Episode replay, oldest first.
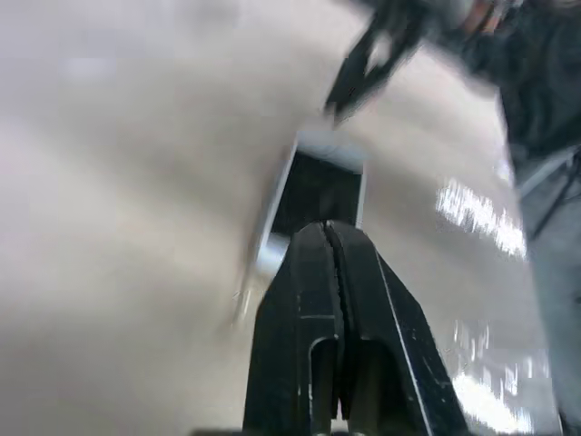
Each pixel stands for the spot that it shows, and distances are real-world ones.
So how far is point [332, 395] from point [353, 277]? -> 2.2 cm.
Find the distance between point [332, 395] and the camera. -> 6.5 cm.
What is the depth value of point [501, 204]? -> 34.5 cm.
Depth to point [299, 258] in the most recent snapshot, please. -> 7.3 cm.
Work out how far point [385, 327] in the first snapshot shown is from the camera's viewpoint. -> 6.0 cm.
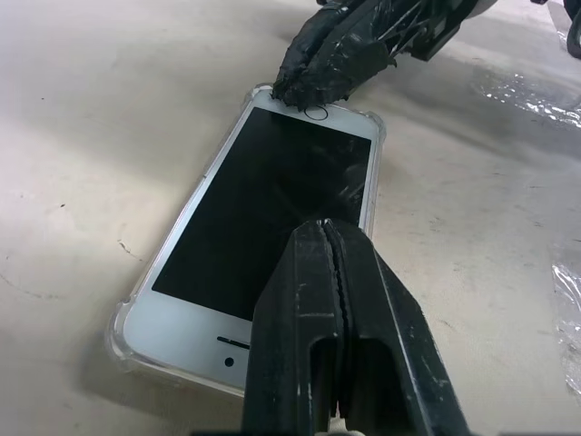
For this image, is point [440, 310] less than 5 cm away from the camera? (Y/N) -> N.
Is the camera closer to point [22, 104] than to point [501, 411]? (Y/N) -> N.
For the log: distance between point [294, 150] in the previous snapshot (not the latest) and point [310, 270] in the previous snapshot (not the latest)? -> 20.0 cm.
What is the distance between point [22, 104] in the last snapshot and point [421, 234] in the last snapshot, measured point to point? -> 16.7 cm.
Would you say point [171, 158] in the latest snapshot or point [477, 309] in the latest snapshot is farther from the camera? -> Point [171, 158] in the latest snapshot.
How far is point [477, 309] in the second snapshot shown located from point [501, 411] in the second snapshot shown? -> 3.0 cm.
